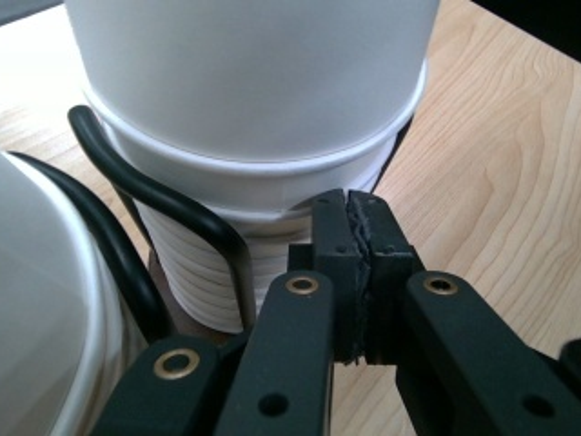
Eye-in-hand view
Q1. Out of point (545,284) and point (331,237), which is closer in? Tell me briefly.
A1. I'd say point (331,237).

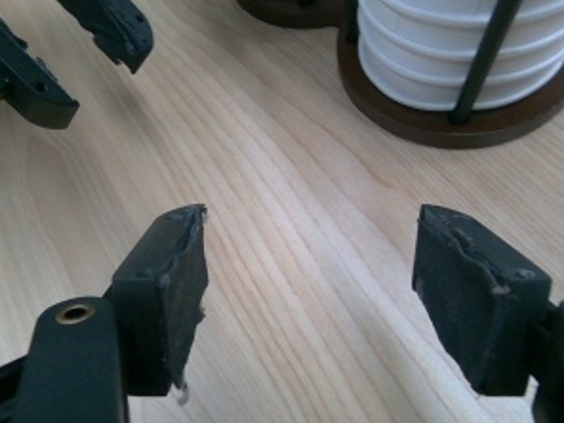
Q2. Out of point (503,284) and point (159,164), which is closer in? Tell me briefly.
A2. I'd say point (503,284).

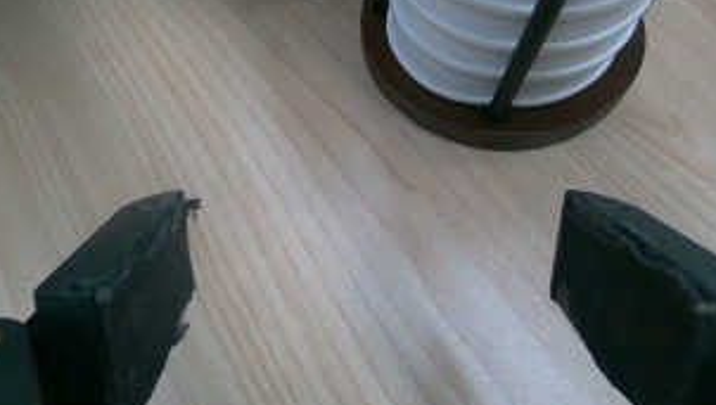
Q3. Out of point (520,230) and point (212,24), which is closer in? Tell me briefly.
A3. I'd say point (520,230).

